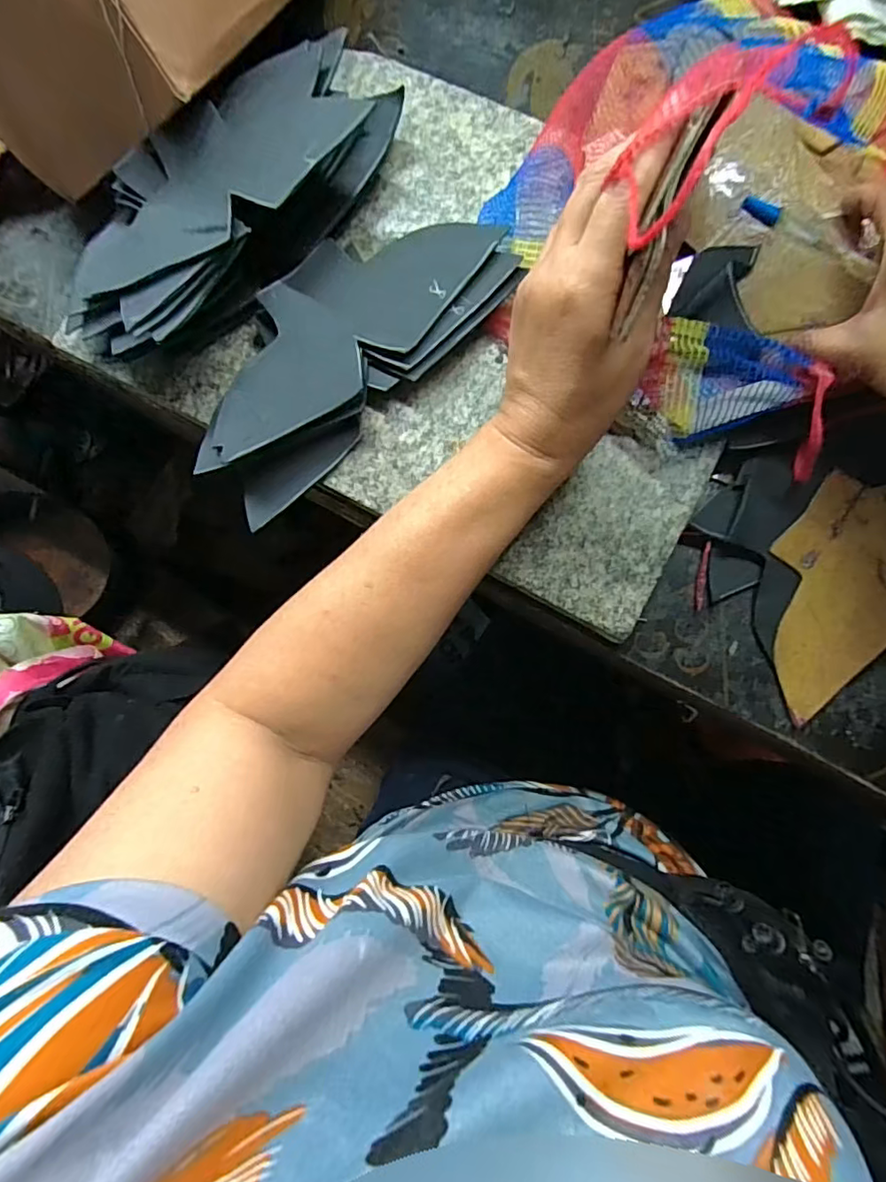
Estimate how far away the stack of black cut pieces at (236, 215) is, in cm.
32.2
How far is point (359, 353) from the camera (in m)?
0.311
